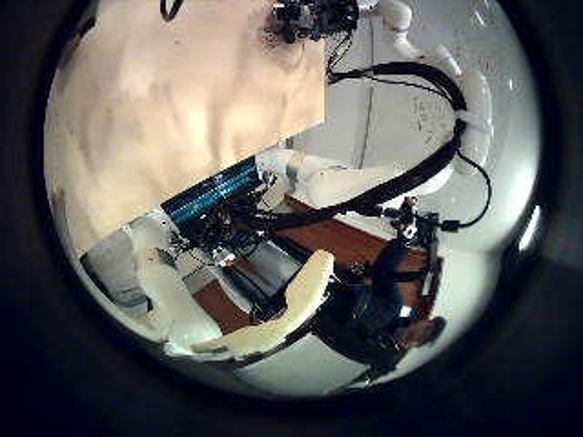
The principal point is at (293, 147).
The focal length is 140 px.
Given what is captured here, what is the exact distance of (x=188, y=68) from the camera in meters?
0.209

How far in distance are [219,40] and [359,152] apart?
1221mm

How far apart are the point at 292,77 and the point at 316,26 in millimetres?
193

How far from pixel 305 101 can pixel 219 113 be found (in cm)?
35.6

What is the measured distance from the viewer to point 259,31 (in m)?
0.304

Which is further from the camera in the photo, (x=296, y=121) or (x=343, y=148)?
(x=343, y=148)

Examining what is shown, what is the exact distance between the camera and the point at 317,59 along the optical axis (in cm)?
55.3

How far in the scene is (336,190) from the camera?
242 millimetres

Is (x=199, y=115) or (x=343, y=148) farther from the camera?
(x=343, y=148)

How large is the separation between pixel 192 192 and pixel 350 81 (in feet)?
3.941

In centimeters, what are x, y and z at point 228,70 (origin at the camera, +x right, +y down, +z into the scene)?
(-15.3, -18.3, 28.0)

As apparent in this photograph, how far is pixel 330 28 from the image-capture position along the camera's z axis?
0.311m

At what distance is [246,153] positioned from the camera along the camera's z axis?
38.5cm

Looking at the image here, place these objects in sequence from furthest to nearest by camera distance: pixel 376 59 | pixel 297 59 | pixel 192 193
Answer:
pixel 376 59, pixel 297 59, pixel 192 193

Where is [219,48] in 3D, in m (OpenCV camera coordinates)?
(-0.167, -0.225, 0.243)

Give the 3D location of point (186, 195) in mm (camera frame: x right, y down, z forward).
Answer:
(-298, 134, 311)

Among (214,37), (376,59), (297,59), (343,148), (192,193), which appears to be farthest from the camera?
(343,148)

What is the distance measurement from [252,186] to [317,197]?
29.5cm

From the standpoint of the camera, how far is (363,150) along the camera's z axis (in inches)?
44.31

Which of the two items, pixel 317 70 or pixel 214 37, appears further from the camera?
pixel 317 70

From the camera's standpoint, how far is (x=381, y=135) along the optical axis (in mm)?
971

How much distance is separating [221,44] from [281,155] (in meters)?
0.348

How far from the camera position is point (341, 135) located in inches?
48.21
